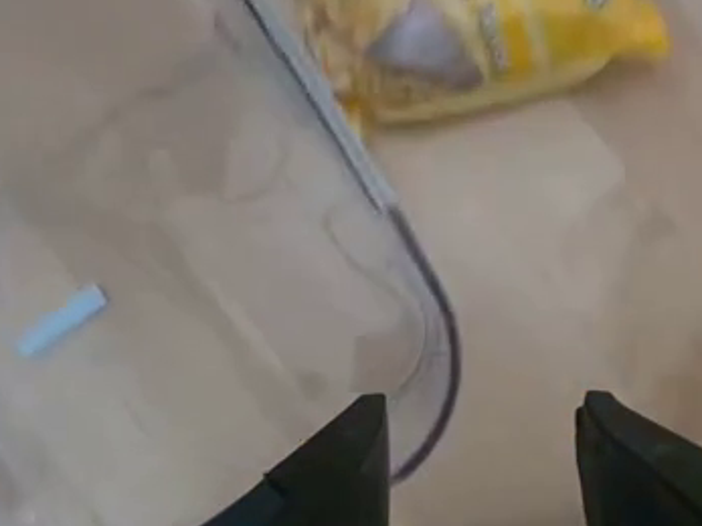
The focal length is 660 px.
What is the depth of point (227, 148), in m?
0.244
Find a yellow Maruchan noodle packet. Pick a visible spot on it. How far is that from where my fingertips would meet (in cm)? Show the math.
Where the fingertips would meet: pixel (494, 434), depth ≈ 10.9 cm
Yellow Maruchan noodle packet: pixel (446, 35), depth ≈ 20.3 cm
Forward = object depth − fingertip depth = 20.3 − 10.9 = 9.4 cm
Right of the fingertips ≈ -0.6 cm
Down from the fingertips ≈ -10.8 cm
Distance = √(forward² + right² + down²) = √(9.4² + (-0.6)² + (-10.8)²) = 14.3 cm
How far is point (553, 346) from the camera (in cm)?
23.4
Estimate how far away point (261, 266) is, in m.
0.243
